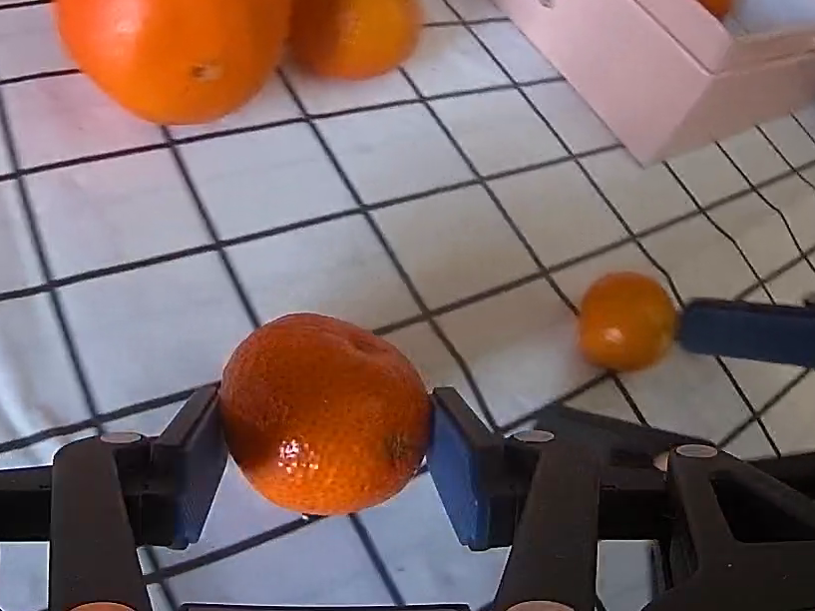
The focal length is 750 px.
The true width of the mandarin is 3.9cm.
